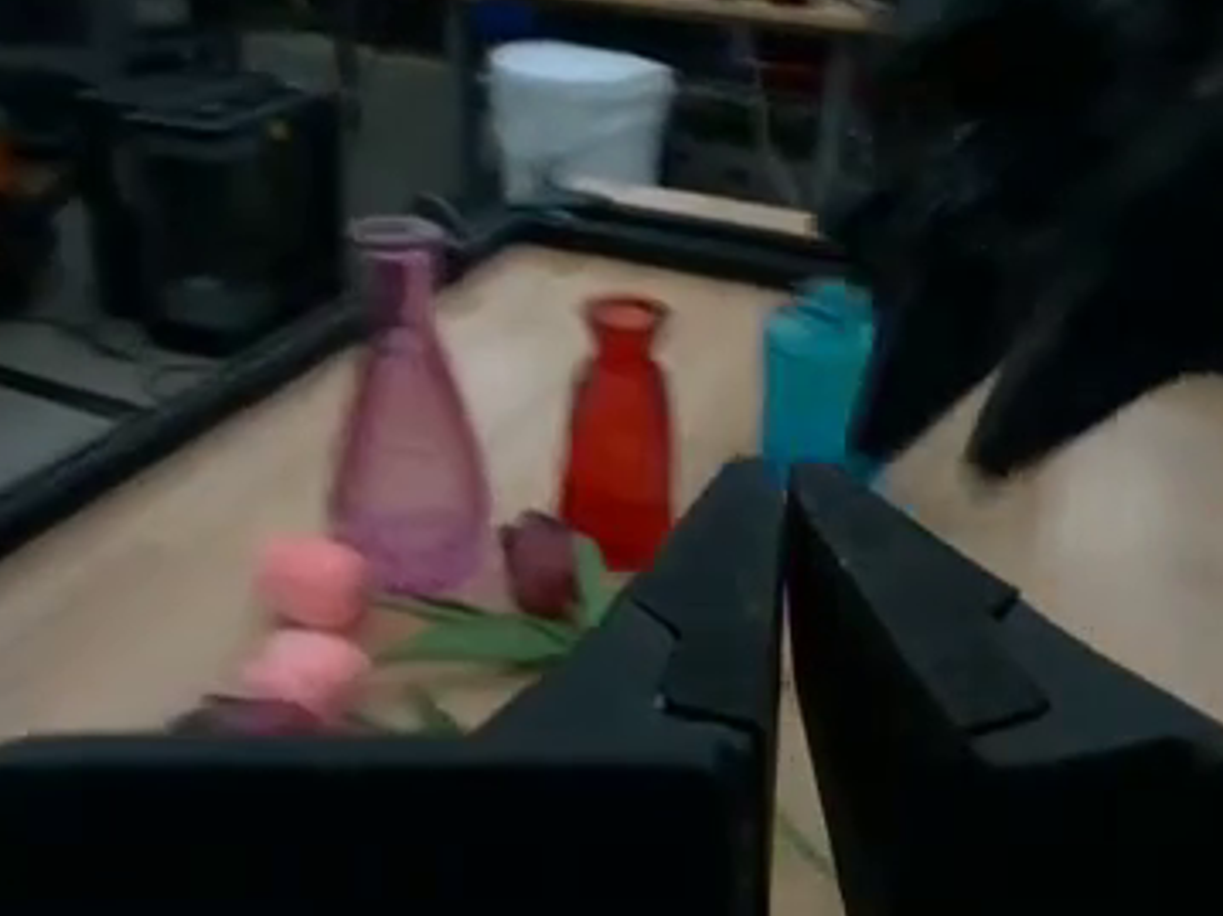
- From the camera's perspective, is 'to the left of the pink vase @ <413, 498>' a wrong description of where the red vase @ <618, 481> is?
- Yes
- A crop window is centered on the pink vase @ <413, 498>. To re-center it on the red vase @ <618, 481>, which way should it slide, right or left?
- Right
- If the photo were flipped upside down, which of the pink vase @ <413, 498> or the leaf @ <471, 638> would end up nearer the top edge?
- The leaf
